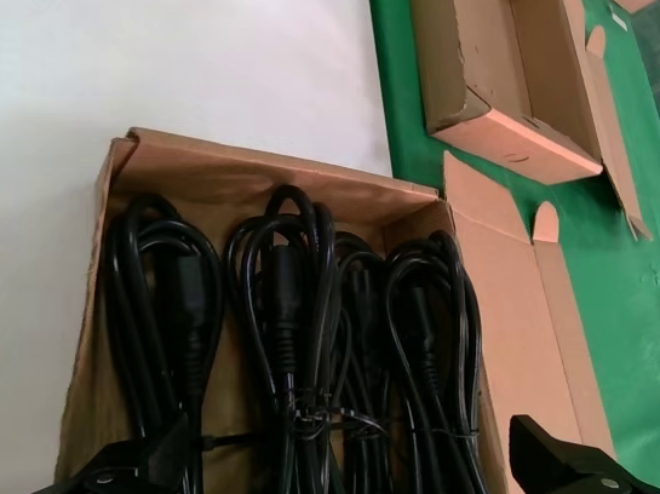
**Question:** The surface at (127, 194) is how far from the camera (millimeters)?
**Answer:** Estimated at 214 millimeters.

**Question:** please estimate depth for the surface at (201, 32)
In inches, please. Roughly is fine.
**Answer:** Roughly 11 inches from the viewpoint.

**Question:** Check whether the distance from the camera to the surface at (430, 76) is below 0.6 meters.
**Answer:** Yep

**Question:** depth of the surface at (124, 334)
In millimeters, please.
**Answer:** The camera is 194 millimeters from the surface at (124, 334).

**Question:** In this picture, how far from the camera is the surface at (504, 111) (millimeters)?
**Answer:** It's about 334 millimeters away.

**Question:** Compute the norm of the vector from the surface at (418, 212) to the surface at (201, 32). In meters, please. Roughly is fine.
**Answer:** Roughly 0.17 meters.

